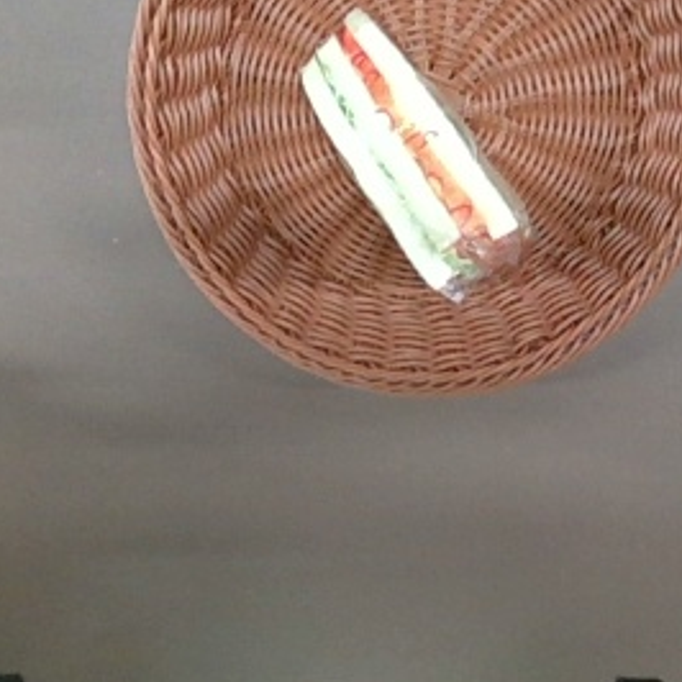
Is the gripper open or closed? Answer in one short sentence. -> The gripper looks open, with dark tips far apart at the two bottom corners.
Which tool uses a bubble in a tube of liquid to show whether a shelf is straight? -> A spirit level
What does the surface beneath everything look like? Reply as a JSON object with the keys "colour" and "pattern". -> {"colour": "grey", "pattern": "plain"}
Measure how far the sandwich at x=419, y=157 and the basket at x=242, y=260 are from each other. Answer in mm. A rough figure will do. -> 129
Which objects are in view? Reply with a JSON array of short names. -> ["wrapped sandwich", "wicker basket"]
